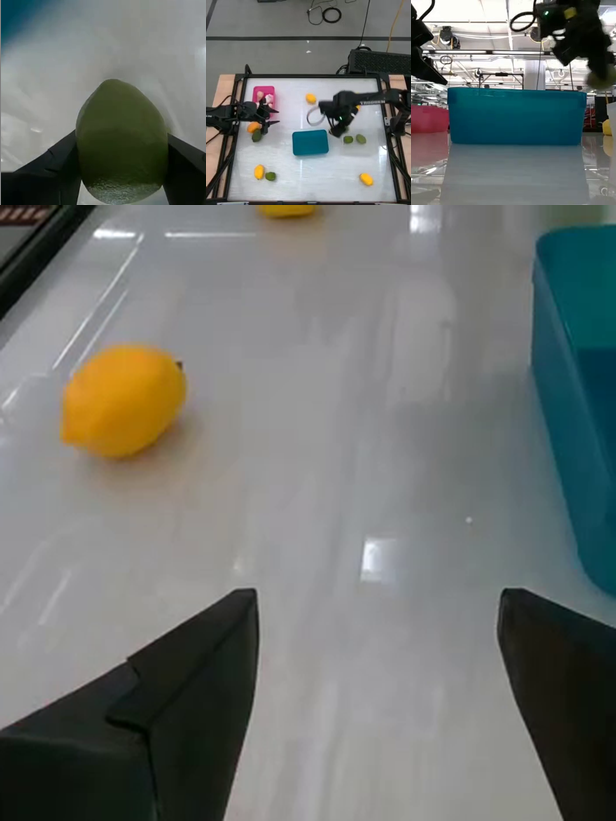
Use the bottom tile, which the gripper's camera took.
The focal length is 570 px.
- delta to the yellow fruit near (122, 398) (gripper frame): left 4.5 in, up 0.7 in and forward 7.5 in
